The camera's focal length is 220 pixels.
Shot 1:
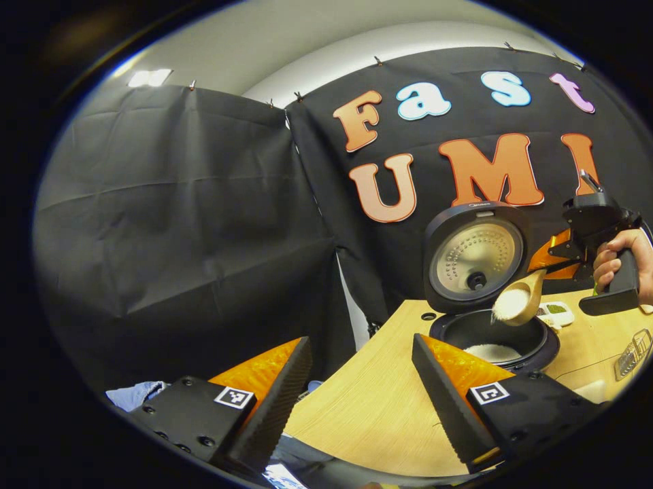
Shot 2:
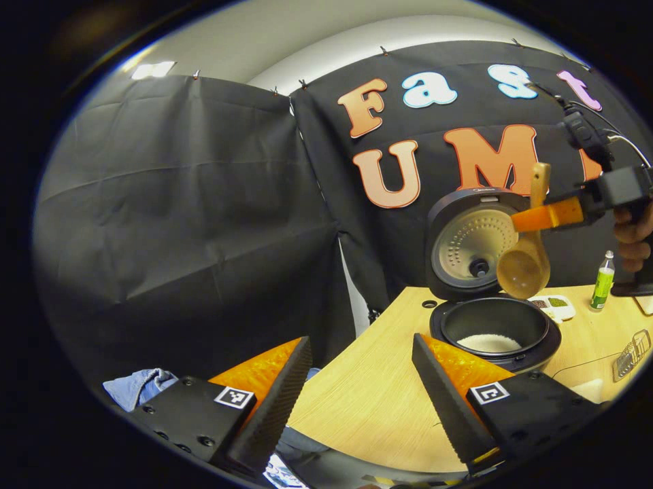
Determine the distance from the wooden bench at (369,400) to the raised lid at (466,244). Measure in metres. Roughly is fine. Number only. 0.41
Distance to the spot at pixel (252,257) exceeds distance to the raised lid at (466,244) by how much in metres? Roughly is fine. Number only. 0.39
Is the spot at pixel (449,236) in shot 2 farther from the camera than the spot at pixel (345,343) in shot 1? Nope
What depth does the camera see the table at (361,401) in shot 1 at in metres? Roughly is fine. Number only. 0.36
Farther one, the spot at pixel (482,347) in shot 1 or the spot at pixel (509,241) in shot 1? spot at pixel (482,347) in shot 1
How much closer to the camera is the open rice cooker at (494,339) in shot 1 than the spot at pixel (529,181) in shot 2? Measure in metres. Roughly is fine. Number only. 0.12
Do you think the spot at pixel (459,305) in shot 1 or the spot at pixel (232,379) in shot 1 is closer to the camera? spot at pixel (232,379) in shot 1
